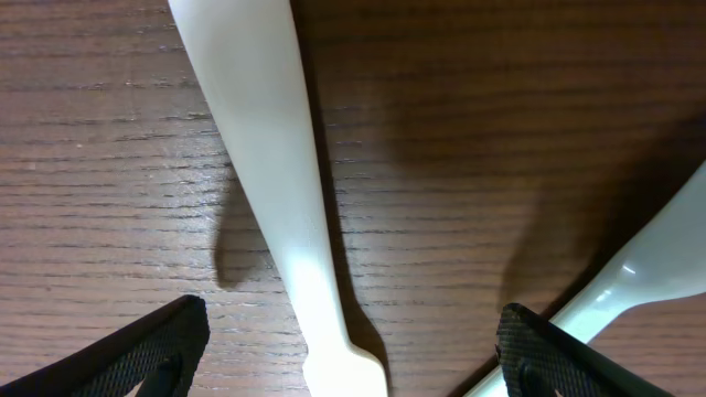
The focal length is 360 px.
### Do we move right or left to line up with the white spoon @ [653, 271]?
right

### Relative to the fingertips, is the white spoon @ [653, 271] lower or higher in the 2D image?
higher

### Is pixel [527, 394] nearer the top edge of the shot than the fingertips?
no

